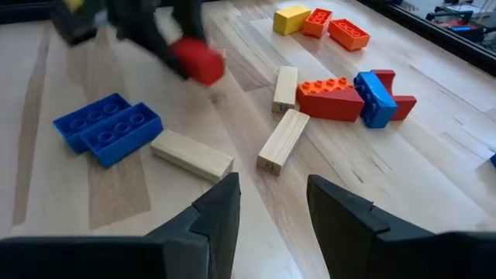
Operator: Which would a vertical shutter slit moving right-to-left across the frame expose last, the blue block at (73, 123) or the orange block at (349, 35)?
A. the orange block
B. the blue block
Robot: B. the blue block
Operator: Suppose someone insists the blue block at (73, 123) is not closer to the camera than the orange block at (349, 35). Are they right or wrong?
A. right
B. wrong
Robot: B. wrong
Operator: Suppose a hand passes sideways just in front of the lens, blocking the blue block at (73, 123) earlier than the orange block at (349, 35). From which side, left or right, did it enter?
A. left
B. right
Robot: A. left
